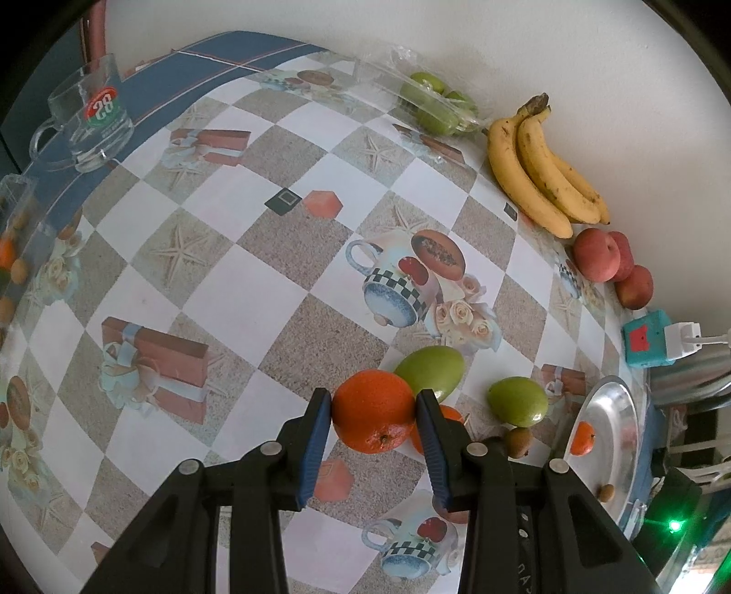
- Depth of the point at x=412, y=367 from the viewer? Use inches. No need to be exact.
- roughly 6 inches
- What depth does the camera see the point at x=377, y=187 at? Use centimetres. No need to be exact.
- roughly 22 centimetres
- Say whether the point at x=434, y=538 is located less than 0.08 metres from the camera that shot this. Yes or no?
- no
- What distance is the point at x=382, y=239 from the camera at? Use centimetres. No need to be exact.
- roughly 21 centimetres
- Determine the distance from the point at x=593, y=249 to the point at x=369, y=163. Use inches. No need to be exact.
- roughly 11 inches
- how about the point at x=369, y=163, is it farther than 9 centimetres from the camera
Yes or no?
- yes
